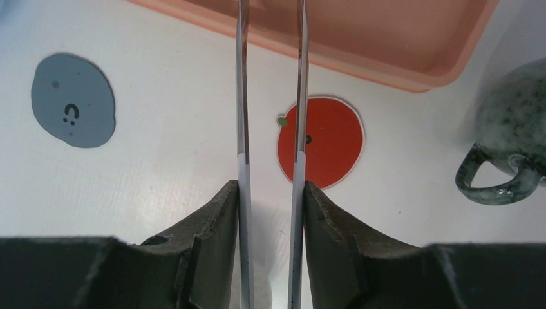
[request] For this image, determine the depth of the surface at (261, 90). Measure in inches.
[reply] approximately 9.9 inches
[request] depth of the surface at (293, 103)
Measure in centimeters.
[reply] approximately 25.3 centimeters
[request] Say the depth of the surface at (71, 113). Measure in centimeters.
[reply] approximately 26.6 centimeters
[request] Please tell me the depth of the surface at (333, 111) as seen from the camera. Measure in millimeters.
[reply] approximately 251 millimeters
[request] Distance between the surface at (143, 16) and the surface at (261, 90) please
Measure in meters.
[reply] approximately 0.122 meters
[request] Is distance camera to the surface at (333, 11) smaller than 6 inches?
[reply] nope
